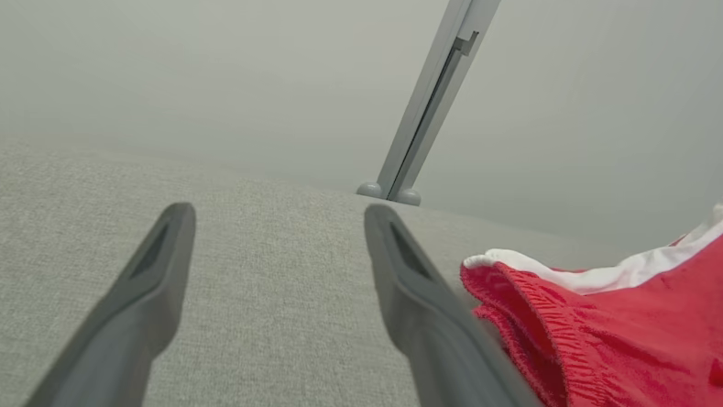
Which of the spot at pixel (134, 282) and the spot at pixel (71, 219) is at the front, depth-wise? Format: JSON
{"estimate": "spot at pixel (134, 282)"}
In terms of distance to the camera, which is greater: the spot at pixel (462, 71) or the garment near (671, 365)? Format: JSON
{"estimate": "spot at pixel (462, 71)"}
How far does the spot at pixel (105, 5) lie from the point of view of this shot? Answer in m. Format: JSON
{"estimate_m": 0.538}
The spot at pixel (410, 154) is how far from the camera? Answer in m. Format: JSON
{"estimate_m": 0.747}
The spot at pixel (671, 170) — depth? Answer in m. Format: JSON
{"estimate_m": 0.832}
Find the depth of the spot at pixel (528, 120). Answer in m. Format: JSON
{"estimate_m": 0.741}
